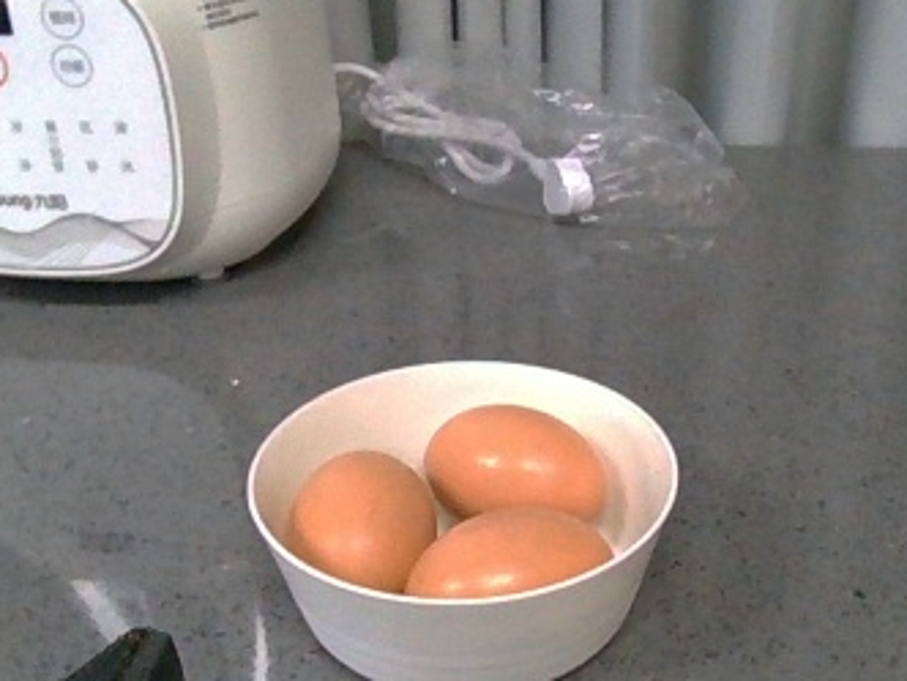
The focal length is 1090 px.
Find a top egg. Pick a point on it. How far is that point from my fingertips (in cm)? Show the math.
Where the fingertips would meet: at (598, 660), depth ≈ 10.0 cm
Top egg: at (501, 455), depth ≈ 32.3 cm
Ahead = object depth − fingertip depth = 32.3 − 10.0 = 22.3 cm
Right of the fingertips ≈ -1.1 cm
Down from the fingertips ≈ -1.1 cm
Straight-line distance = √(ahead² + right² + down²) = √(22.3² + (-1.1)² + (-1.1)²) = 22.4 cm
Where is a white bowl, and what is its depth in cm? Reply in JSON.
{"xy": [416, 646], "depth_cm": 26.9}
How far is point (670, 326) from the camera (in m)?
0.484
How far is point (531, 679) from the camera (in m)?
0.283
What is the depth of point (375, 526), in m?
0.292
